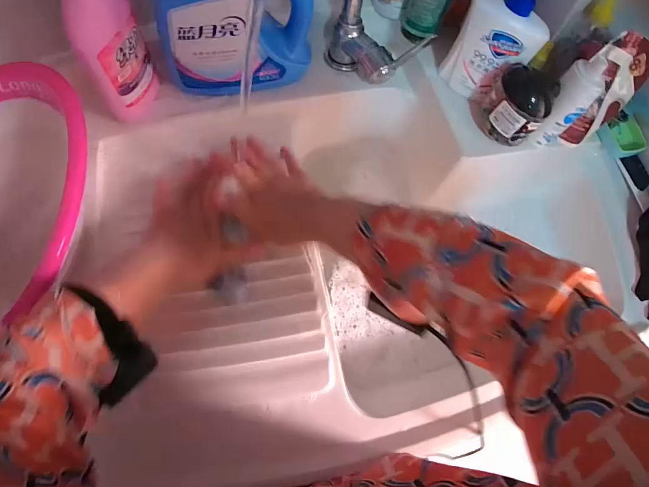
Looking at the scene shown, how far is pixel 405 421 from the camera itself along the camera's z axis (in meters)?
0.369

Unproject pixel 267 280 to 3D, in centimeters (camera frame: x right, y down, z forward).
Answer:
(-5.9, 3.9, 39.9)

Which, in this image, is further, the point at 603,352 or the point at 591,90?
the point at 591,90

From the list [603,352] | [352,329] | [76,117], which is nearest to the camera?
[603,352]

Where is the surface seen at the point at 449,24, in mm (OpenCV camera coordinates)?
(173, -287, 431)

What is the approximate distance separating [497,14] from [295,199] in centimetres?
29.9

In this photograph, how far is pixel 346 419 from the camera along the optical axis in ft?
1.214

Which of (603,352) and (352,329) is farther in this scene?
(352,329)

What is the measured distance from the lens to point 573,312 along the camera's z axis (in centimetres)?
19.1

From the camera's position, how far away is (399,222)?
291 millimetres

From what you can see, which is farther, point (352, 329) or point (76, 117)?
point (352, 329)

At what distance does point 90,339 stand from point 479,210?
0.512 metres

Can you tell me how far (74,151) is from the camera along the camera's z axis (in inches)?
11.55

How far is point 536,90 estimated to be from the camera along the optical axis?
336 millimetres

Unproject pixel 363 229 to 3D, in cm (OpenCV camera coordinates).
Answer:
(3.1, -1.1, 30.4)

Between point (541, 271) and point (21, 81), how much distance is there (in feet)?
1.783

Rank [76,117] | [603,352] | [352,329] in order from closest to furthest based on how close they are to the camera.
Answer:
[603,352], [76,117], [352,329]

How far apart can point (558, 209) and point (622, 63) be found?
0.804 feet

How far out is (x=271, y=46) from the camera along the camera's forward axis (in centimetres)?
40.1

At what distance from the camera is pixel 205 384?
36.5cm

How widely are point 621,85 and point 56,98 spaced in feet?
2.147

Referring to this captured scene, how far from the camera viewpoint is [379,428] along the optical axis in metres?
0.368

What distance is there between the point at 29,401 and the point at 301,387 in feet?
0.867
